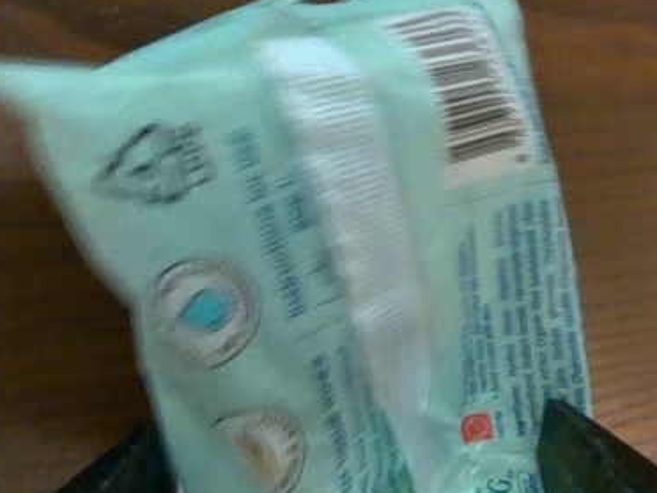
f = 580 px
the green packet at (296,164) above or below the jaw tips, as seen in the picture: above
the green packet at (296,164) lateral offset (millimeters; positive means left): 5
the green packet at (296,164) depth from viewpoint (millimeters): 73
